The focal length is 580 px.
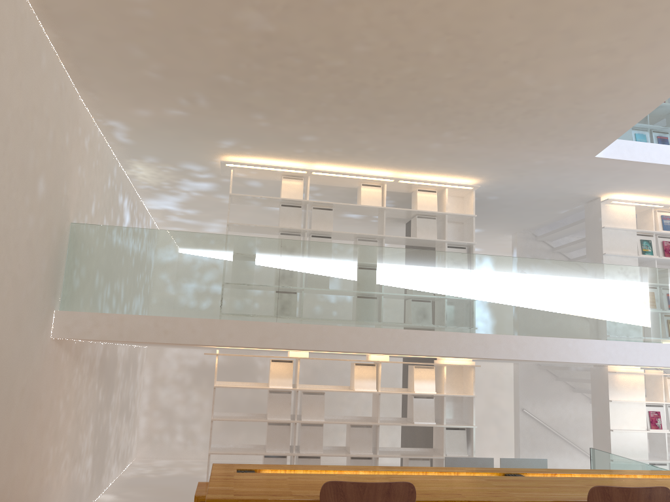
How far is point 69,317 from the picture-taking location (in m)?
4.77

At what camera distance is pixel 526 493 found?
8.66 ft

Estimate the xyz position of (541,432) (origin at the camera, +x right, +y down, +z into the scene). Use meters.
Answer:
(3.13, 2.76, 8.81)

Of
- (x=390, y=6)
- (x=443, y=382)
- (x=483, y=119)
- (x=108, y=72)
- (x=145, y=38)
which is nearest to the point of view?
(x=390, y=6)

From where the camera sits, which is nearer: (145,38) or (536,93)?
(145,38)

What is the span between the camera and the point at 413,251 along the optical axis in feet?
18.0

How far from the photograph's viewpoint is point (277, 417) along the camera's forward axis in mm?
6125

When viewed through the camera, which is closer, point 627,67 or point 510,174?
point 627,67

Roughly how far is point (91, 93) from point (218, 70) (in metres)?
1.24

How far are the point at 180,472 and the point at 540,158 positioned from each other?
670 centimetres

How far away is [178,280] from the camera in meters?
5.08

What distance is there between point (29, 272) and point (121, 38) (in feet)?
5.90

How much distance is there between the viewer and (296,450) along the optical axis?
627 cm

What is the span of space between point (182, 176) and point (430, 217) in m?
3.07

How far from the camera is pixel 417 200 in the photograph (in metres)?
6.85

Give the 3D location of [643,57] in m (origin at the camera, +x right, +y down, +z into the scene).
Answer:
(2.25, -1.41, 4.22)

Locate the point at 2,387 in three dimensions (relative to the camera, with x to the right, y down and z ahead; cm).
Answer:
(-218, 90, 380)

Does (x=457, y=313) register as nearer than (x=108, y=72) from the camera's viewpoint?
No

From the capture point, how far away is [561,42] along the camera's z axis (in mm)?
4089

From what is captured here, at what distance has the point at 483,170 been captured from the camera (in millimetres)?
6452

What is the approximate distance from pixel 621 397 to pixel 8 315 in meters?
6.36

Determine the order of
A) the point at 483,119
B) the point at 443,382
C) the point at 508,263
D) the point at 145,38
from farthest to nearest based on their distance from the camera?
the point at 443,382, the point at 508,263, the point at 483,119, the point at 145,38

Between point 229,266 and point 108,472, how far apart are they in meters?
4.06
